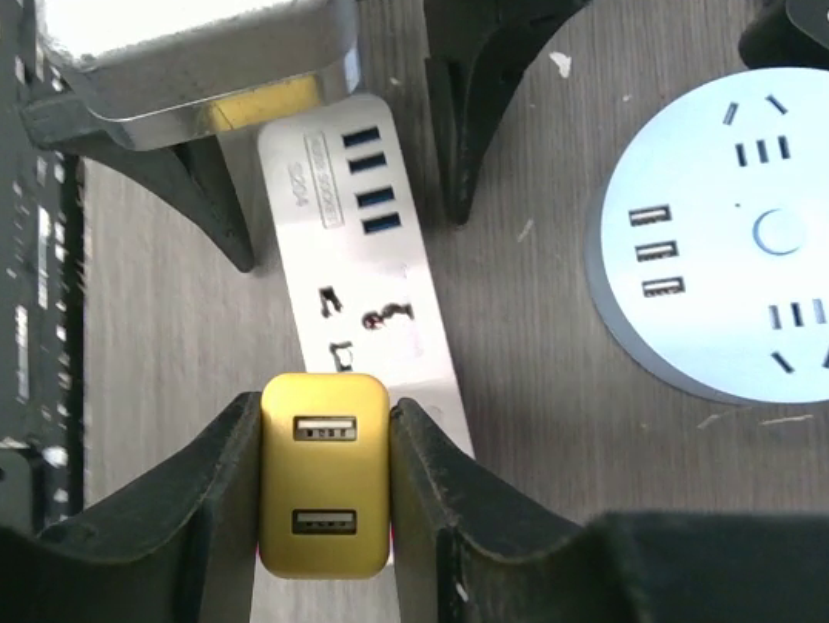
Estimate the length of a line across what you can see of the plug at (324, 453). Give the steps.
Physical span ≈ 3.9 cm
Edge pixels: (323, 579), (325, 374)
Span in the image = √((325 - 323)² + (579 - 374)²) = 205 px
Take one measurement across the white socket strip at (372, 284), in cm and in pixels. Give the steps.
Physical span ≈ 4.8 cm
Edge pixels: (291, 305), (429, 271)
Span in the image = √((429 - 291)² + (305 - 271)²) = 142 px
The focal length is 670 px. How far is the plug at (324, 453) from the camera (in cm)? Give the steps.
Distance = focal length · physical span / span in the image = 670 · 3.9 / 205 = 12.7 cm
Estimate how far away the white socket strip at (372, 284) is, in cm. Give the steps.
Distance = focal length · physical span / span in the image = 670 · 4.8 / 142 = 22.6 cm
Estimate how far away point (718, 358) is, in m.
0.21
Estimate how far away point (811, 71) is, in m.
0.21
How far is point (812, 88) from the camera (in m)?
0.21
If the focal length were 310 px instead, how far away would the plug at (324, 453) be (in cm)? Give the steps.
Distance = focal length · physical span / span in the image = 310 · 3.9 / 205 = 5.9 cm
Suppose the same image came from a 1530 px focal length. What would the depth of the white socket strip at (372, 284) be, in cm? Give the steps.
Distance = focal length · physical span / span in the image = 1530 · 4.8 / 142 = 51.7 cm
